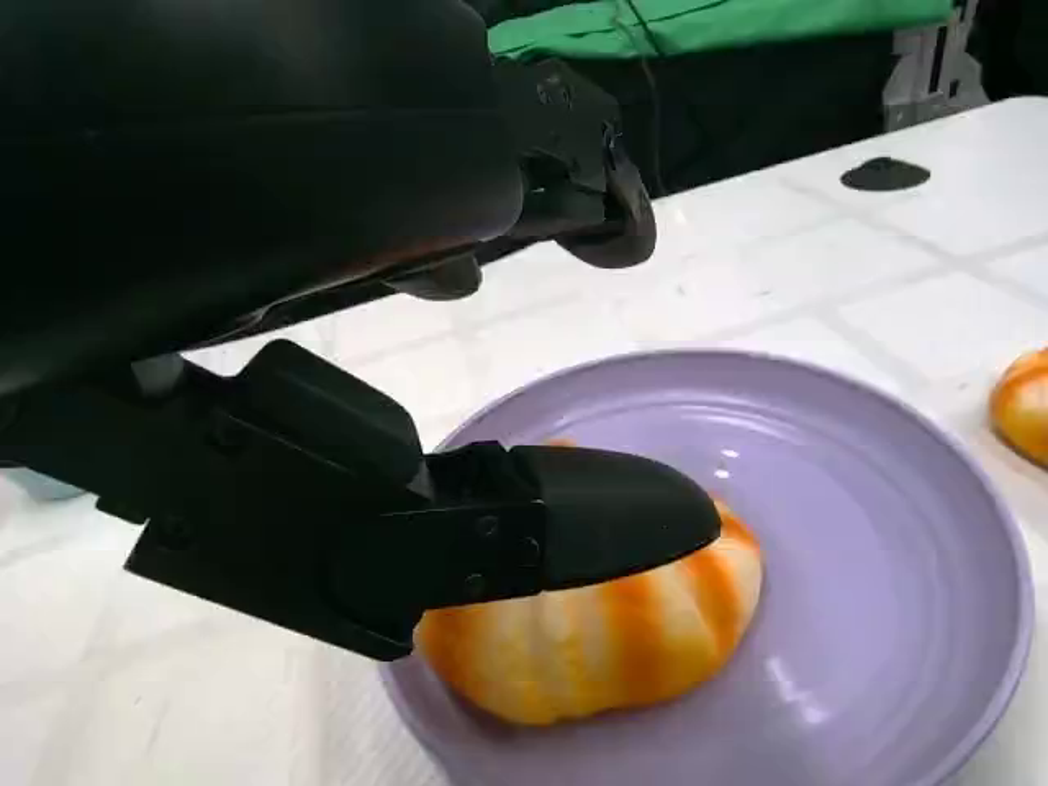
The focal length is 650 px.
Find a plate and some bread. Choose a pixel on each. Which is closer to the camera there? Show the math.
Plate: at (885, 542), depth ≈ 21.3 cm
Bread: at (606, 629), depth ≈ 17.3 cm
Compare the depths: 17.3 < 21.3
Answer: bread
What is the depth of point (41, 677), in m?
0.238
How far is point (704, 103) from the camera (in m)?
0.712
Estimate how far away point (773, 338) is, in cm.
33.4
